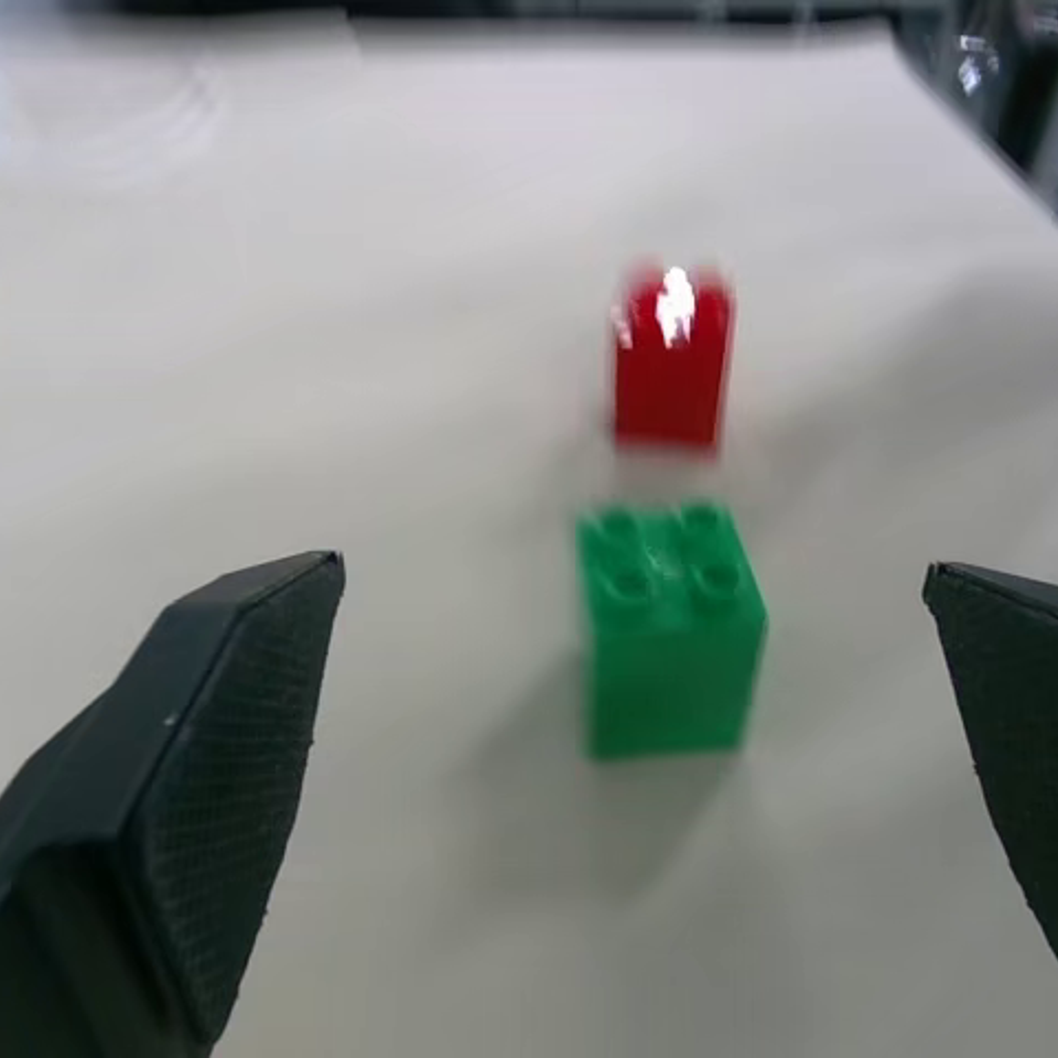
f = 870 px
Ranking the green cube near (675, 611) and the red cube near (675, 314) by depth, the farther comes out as the red cube.
